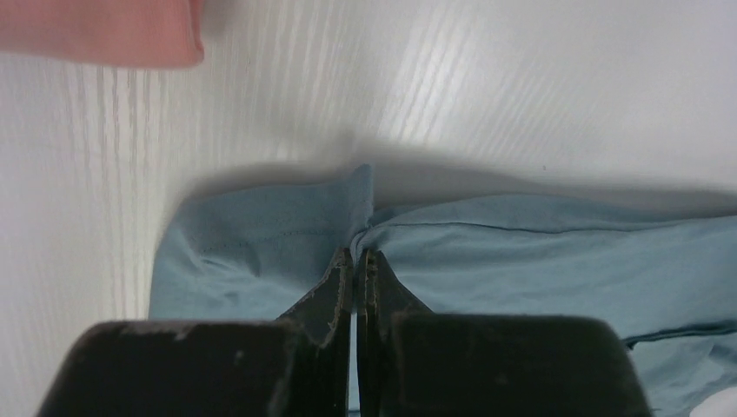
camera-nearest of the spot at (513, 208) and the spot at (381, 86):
the spot at (381, 86)
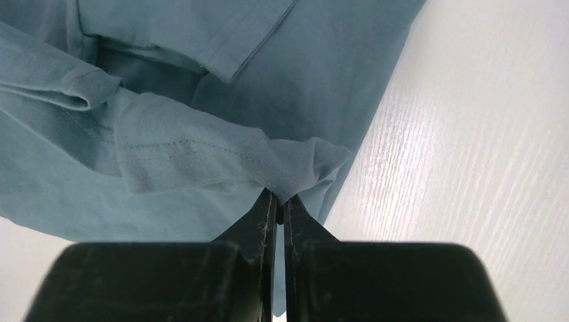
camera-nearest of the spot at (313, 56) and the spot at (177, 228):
the spot at (313, 56)
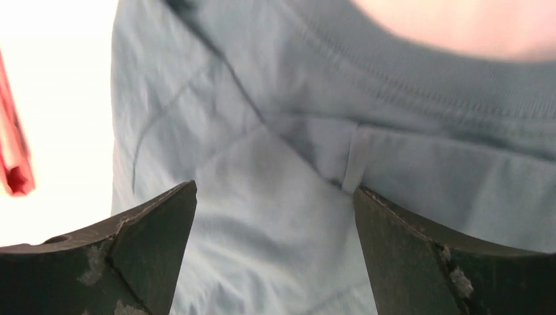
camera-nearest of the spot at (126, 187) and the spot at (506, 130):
the spot at (506, 130)
